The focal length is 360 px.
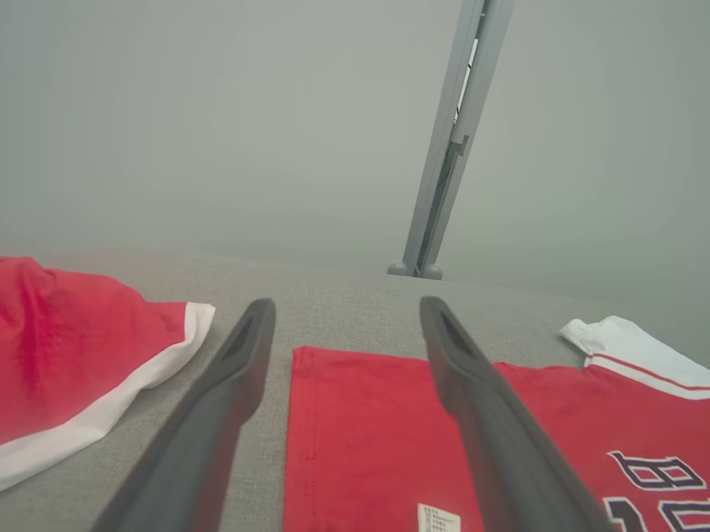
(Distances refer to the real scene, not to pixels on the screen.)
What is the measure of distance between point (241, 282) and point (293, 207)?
0.331m

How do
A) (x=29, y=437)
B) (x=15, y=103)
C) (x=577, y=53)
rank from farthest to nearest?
(x=15, y=103), (x=577, y=53), (x=29, y=437)

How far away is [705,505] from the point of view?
0.703 feet

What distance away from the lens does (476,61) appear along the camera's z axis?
1.894ft

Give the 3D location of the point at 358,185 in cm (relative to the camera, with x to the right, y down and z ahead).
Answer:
(0.6, -14.6, 66.9)

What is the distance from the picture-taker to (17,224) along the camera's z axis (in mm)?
734

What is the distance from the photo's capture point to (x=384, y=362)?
0.285 meters

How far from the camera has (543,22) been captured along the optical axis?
1.785 ft

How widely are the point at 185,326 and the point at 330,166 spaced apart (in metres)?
0.459

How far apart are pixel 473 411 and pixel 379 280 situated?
1.209 feet

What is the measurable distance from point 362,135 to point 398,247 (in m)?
0.224

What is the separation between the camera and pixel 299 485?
0.201 metres

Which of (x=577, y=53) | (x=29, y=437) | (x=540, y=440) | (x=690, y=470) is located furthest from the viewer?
(x=577, y=53)

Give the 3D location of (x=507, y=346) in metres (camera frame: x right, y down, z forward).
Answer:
(0.145, 0.077, 0.340)

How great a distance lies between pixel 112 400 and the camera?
0.220 metres

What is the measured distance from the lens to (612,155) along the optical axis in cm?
62.8

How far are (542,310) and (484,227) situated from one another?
1.043ft

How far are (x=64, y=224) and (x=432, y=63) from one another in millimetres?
764

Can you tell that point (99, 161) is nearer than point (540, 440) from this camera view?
No

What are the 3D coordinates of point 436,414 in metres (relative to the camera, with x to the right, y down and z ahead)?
(0.059, 0.107, 0.256)

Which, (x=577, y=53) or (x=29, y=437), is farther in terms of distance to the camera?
(x=577, y=53)

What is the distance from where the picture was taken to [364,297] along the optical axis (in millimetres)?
393
